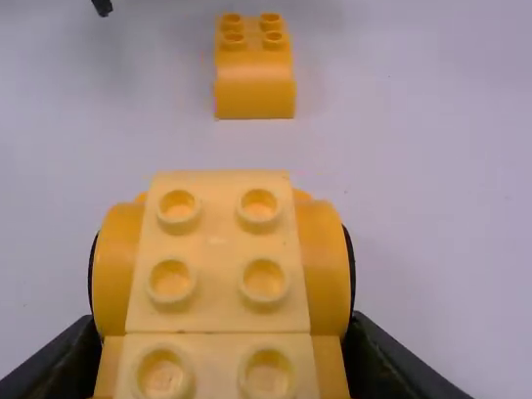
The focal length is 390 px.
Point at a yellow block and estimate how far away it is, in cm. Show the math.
Pixel: (178, 378)
Edge pixels: (118, 379), (316, 379)
Apparent size = 316 - 118 = 198 px
Real size ~ 3.2 cm
Distance from the camera = focal length * real size / apparent size = 390 * 3.2 / 198 = 6.3 cm
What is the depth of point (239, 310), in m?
0.07
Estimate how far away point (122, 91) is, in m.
0.18
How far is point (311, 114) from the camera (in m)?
0.16
